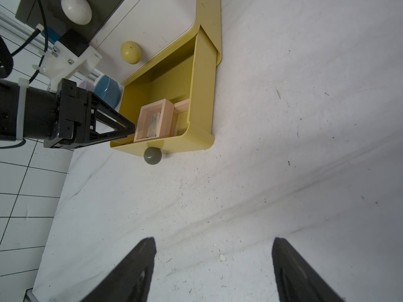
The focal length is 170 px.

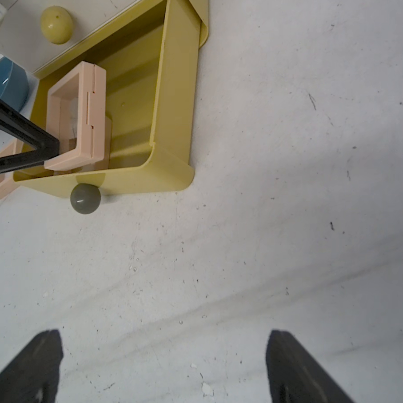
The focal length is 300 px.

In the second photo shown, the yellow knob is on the left.
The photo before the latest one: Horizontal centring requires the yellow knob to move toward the right.
